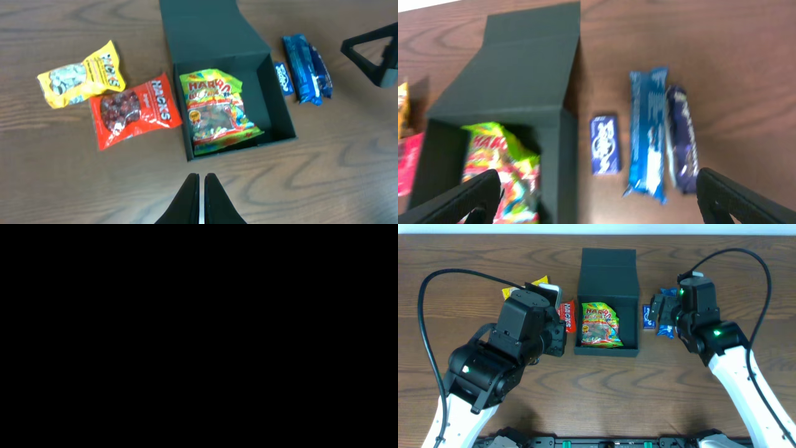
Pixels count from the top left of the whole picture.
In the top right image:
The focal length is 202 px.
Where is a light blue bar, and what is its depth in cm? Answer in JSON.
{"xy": [650, 137], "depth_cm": 25.6}
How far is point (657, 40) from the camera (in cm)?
33.8
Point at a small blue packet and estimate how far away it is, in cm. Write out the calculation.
Pixel: (604, 143)
Endpoints: (603, 115), (606, 174)
Apparent size = sqrt((606 - 603)**2 + (174 - 115)**2) = 59 px
Actual size ~ 8.2 cm
Distance = focal length * actual size / apparent size = 202 * 8.2 / 59 = 28.1 cm
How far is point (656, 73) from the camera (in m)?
0.290
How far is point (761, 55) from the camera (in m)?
0.301
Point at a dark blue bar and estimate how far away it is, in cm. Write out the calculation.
Pixel: (682, 140)
Endpoints: (672, 85), (687, 193)
Apparent size = sqrt((687 - 672)**2 + (193 - 85)**2) = 109 px
Actual size ~ 14.4 cm
Distance = focal length * actual size / apparent size = 202 * 14.4 / 109 = 26.7 cm
